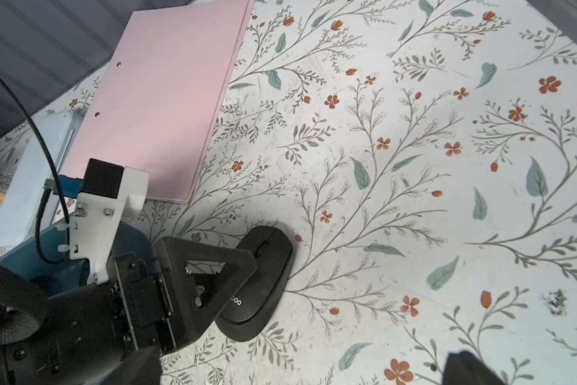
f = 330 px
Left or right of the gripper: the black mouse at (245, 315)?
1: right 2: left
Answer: 2
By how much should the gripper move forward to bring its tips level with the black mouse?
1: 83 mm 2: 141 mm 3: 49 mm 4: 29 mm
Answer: 2
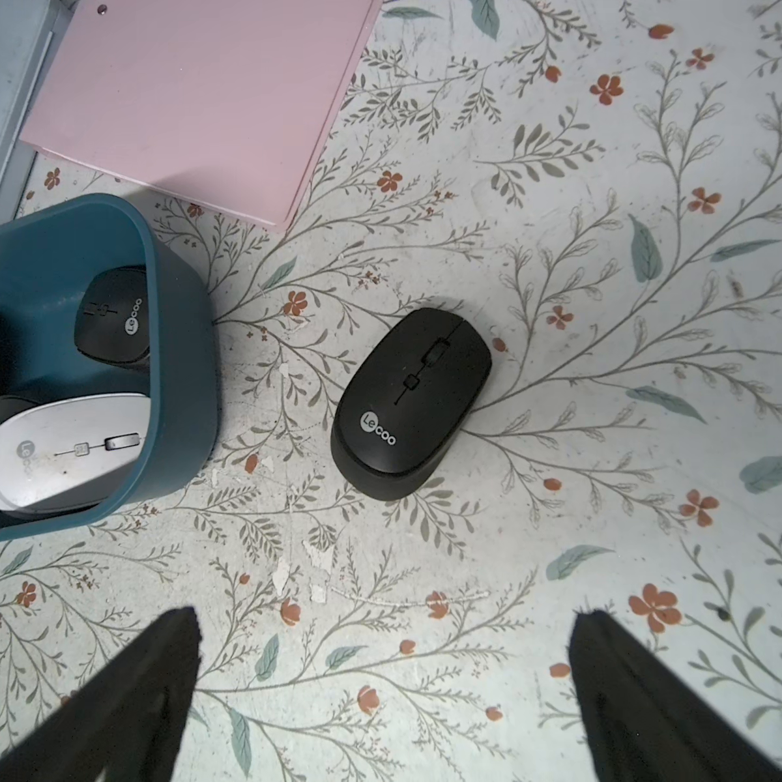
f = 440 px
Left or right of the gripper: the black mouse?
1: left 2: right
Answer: 2
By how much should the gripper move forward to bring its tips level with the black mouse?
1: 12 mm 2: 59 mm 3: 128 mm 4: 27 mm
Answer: 3
